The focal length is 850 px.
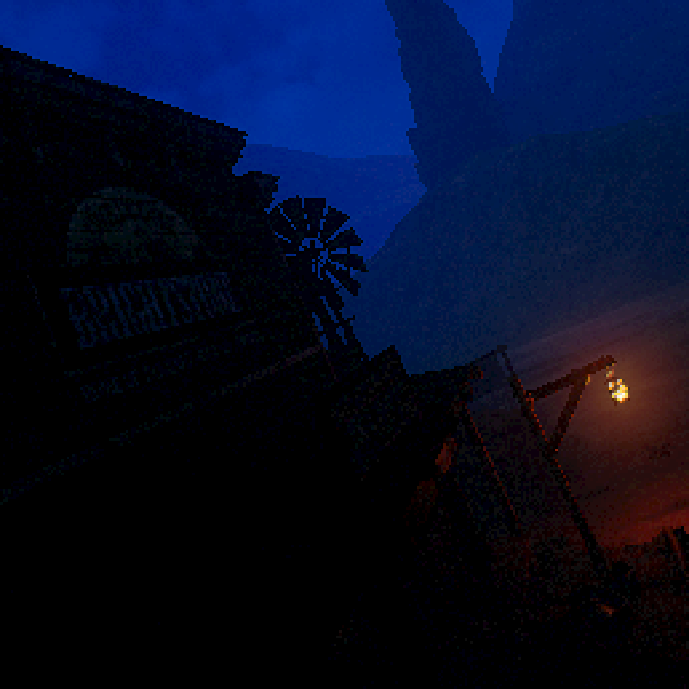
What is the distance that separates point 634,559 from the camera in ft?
47.0

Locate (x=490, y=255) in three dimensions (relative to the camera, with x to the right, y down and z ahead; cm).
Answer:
(1110, -692, 6439)

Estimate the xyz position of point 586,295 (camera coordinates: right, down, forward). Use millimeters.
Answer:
(15475, -3298, 54473)

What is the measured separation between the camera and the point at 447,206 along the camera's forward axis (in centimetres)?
7763

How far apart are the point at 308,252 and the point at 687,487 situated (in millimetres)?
9195

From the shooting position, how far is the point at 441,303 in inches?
2801

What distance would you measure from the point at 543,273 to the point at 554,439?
4583cm

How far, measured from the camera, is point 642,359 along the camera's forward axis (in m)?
30.2

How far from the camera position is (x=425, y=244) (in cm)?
7866

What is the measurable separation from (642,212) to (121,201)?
49083 mm

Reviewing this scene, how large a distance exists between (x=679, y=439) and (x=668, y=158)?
1599 inches

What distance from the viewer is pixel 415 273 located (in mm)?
78226

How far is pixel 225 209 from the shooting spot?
13294 millimetres

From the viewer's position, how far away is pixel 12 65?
8.17 meters

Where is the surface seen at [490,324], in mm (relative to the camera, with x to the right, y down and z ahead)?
(10167, -1628, 59882)

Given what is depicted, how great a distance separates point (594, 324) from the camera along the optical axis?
4627 centimetres
